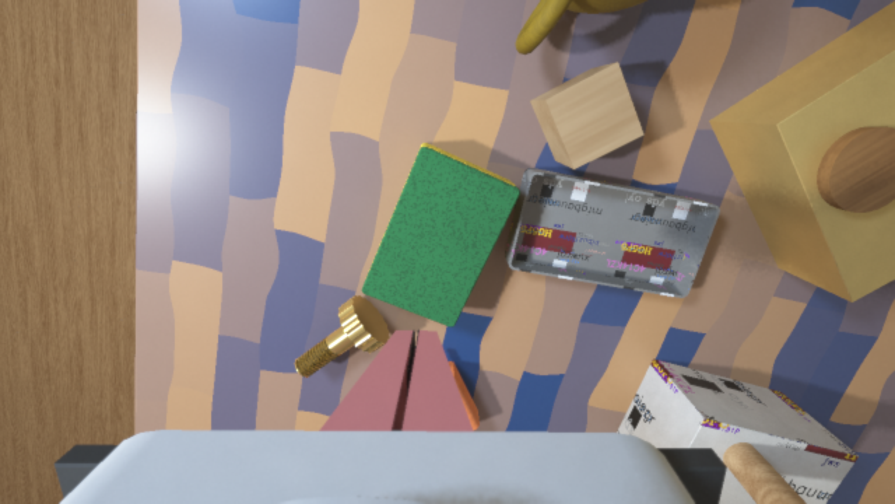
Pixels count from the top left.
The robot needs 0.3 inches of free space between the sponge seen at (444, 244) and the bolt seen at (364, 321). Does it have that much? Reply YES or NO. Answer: YES
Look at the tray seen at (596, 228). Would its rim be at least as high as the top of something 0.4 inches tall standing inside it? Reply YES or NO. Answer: YES
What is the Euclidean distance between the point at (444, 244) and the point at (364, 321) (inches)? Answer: 2.9
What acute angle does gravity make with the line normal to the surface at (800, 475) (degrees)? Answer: 0
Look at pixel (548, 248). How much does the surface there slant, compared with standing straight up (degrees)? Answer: 90
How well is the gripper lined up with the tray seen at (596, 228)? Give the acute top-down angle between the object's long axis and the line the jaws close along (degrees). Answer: 10
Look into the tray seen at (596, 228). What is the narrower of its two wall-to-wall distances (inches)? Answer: 2.4
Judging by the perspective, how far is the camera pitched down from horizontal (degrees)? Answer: 72
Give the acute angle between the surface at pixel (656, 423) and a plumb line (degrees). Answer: 0
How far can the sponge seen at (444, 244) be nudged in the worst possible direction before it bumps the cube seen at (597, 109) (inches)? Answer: 1.2
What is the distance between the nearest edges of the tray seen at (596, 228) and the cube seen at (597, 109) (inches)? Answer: 0.3
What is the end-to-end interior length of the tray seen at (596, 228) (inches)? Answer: 4.8
